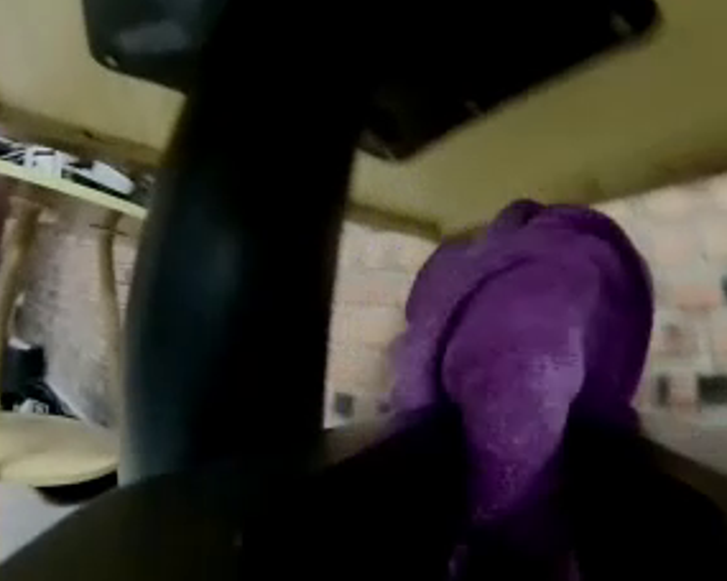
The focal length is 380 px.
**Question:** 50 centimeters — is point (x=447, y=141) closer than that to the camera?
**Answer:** yep

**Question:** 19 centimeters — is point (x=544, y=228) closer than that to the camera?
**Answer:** yep

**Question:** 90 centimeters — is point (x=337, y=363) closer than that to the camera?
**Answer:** yep

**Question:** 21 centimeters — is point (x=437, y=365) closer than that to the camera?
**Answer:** yep

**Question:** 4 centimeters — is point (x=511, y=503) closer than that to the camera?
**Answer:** nope

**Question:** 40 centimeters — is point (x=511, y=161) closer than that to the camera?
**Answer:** yep

